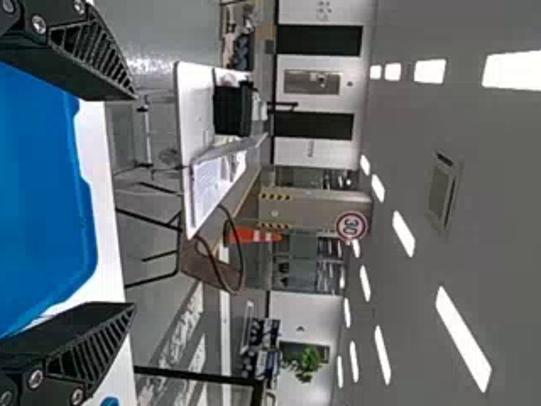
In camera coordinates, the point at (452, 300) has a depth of 3.9 m.
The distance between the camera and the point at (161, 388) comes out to 3.1 m.
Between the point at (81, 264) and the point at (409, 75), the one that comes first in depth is the point at (81, 264).
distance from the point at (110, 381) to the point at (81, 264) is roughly 0.3 m
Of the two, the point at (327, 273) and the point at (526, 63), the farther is the point at (327, 273).
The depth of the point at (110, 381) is 0.7 m.
